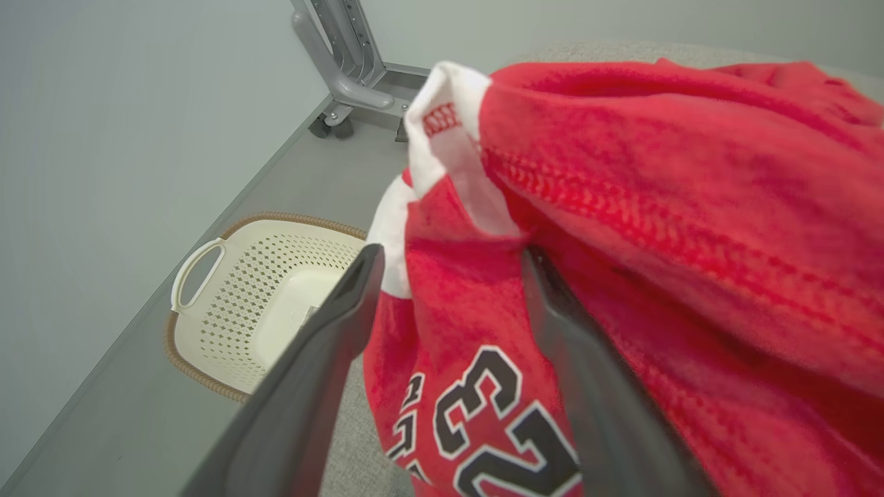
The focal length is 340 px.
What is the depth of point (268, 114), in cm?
64.3
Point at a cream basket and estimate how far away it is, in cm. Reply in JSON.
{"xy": [234, 296], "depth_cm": 54.5}
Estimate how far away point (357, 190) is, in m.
0.722
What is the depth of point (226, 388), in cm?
39.7
